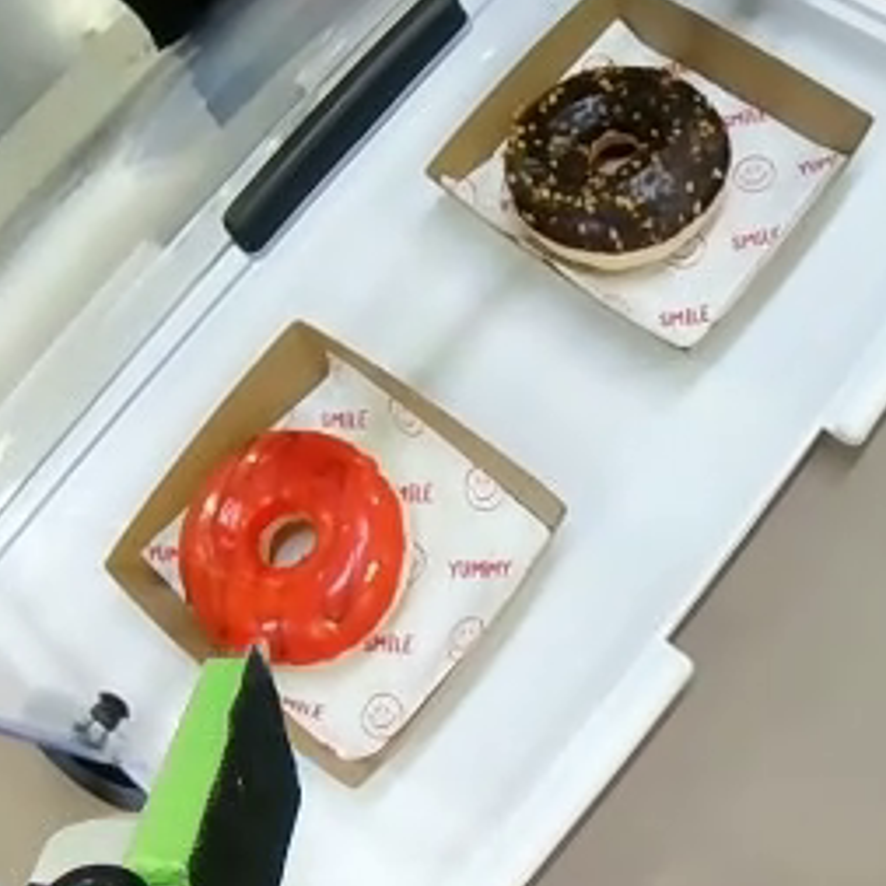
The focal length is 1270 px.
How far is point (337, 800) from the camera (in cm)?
44.2
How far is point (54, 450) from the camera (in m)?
0.326
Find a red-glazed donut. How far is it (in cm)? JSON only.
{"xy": [306, 611], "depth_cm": 44.8}
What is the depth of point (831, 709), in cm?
44.1
